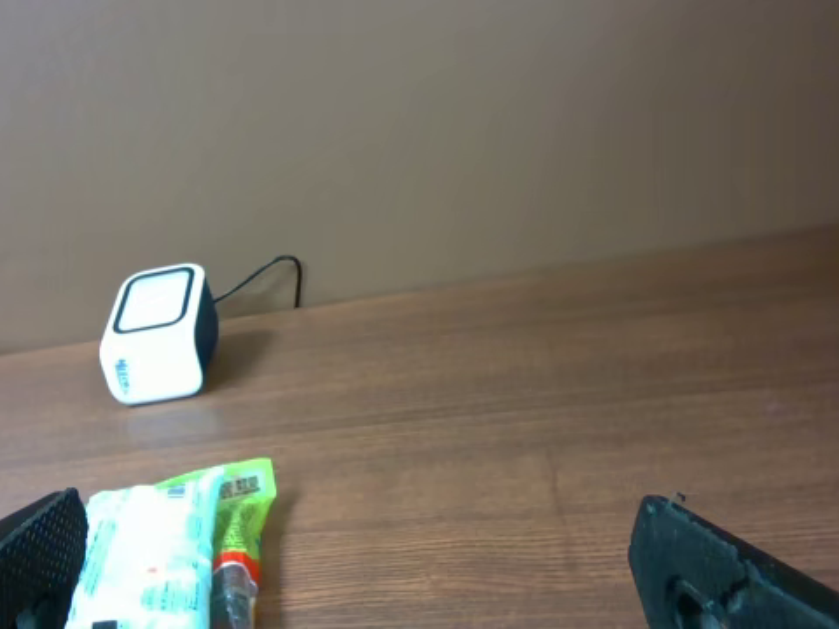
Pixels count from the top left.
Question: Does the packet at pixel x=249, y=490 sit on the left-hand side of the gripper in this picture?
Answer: Yes.

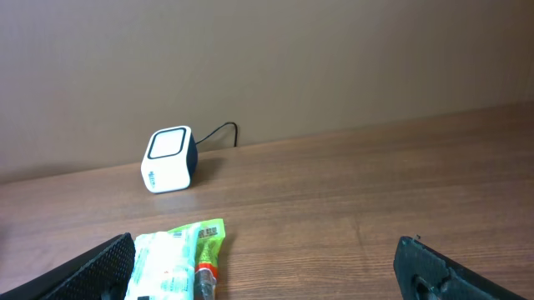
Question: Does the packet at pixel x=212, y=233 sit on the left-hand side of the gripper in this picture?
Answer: Yes.

